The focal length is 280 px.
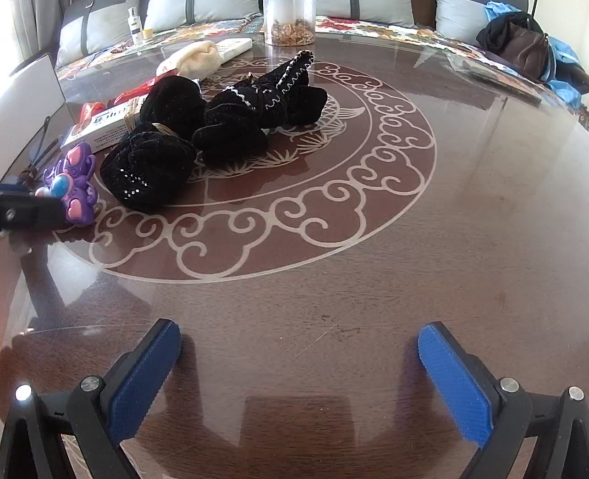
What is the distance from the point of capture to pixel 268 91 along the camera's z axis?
16.6cm

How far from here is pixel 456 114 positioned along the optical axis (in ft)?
0.78

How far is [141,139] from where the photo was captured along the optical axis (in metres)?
0.14

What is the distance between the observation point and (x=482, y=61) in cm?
68.8

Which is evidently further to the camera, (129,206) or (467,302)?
(129,206)

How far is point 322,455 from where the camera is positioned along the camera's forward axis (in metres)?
0.08

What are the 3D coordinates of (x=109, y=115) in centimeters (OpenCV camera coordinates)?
(-16.9, -11.3, 19.9)

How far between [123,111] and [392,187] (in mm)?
232

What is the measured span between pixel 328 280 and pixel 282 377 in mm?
49

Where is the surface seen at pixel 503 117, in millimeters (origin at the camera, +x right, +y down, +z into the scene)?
(255, -150, 251)

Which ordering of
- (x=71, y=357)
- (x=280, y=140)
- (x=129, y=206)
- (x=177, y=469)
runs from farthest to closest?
(x=280, y=140), (x=129, y=206), (x=71, y=357), (x=177, y=469)

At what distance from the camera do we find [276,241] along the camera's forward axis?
0.14 meters

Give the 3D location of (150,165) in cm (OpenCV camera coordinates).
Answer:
(-8.3, -4.2, 14.3)

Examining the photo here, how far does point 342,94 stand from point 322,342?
0.756 ft

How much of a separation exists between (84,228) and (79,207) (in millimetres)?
19

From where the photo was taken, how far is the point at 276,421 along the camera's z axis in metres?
0.09

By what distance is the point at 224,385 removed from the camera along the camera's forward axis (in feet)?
0.33

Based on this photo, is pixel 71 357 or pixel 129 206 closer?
pixel 71 357

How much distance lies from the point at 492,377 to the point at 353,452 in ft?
0.19

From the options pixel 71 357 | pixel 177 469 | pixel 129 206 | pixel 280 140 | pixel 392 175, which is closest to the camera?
pixel 177 469

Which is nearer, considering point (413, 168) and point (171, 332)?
point (171, 332)

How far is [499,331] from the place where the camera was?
0.11 metres

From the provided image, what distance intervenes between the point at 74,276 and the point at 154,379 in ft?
0.32
